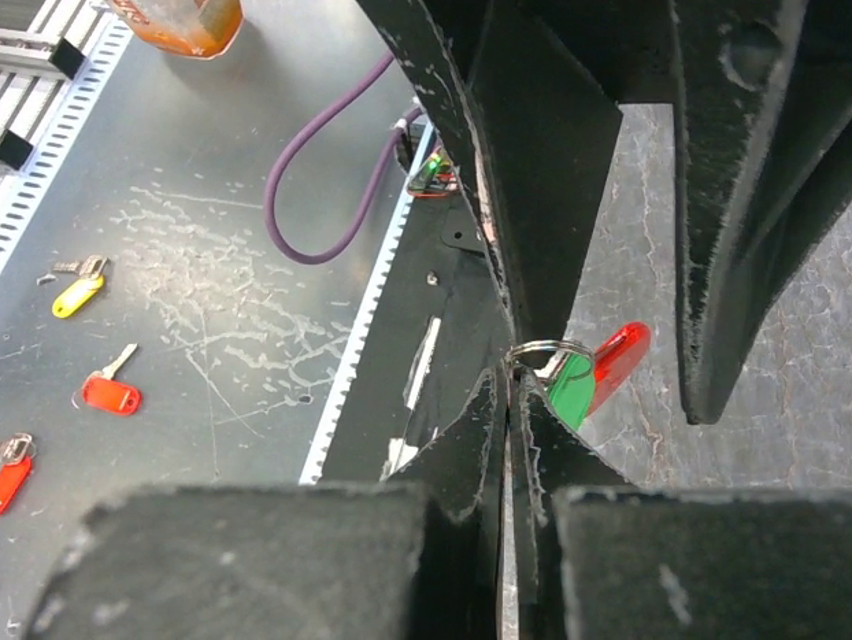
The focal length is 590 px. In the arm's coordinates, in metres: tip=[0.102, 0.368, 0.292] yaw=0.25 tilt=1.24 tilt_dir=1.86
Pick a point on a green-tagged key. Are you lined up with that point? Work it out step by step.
Green-tagged key: at (573, 387)
Going straight down, the gripper lands at: (552, 475)
Offset right in the picture ≈ 0.015 m
Offset up in the picture ≈ 0.003 m
Picture right, in the arm's axes = (cos(yaw), sin(yaw)) = (cos(0.25), sin(0.25)) = (0.969, 0.247)
Picture up, in the arm's axes = (-sin(yaw), cos(yaw)) = (-0.247, 0.969)
Move = offset right × picture right + offset up × picture up = 0.015 × (0.969, 0.247) + 0.003 × (-0.247, 0.969) = (0.014, 0.007) m
New position = tip + move = (0.102, 0.368) + (0.014, 0.007) = (0.116, 0.375) m
Length of the move = √(0.014² + 0.007²) = 0.016 m
Lined up (within 0.02 m)? 0.016 < 0.02, so yes
